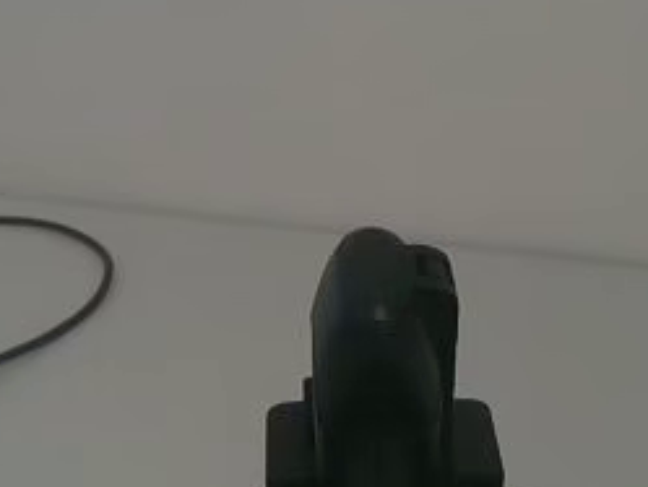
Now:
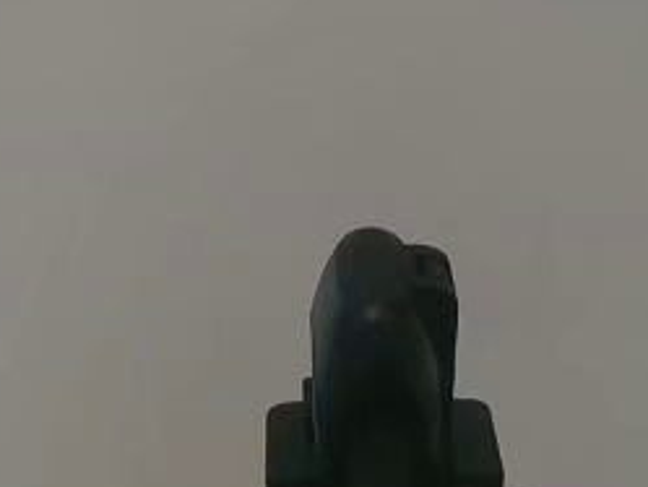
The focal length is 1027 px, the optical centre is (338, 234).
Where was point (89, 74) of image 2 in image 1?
out of view
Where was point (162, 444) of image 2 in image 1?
out of view
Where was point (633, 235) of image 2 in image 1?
out of view
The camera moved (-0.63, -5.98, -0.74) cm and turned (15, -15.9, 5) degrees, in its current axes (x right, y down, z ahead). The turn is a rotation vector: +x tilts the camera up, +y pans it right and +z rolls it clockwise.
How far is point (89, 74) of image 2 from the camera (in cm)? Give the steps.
Match in image 1: out of view, so can't triangulate
Depth ≈ 69.1 cm
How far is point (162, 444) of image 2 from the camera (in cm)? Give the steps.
Match in image 1: out of view, so can't triangulate
Depth ≈ 75.6 cm
